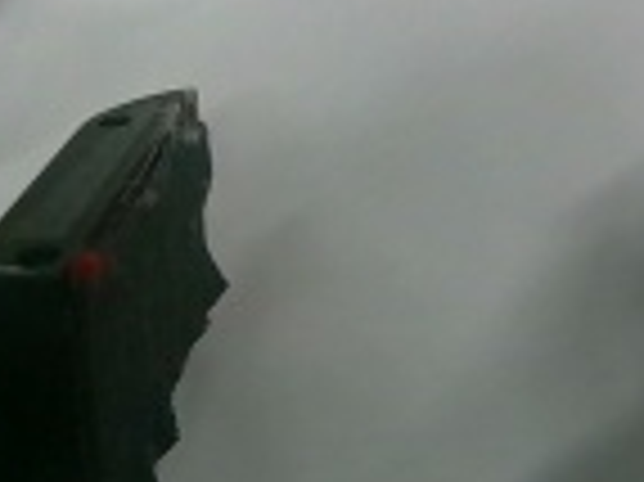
Find the depth of pixel (556, 421). About 0.112 m.
How far is pixel (416, 83) from where the picture was taken? 0.125 m, roughly.
Please tell me the depth of pixel (294, 263) as seen from the camera. Around 0.117 m.
Please verify whether the lens is less than 0.3 m from pixel (340, 272). Write 1 for yes and 0 for no. 1
How much distance separates the camera from pixel (416, 250)? It's roughly 0.118 m from the lens.
How far does pixel (493, 317) lie from the point of view of this shot? 0.114 m from the camera.
Quick one: depth of pixel (592, 2)? Somewhere near 0.129 m.
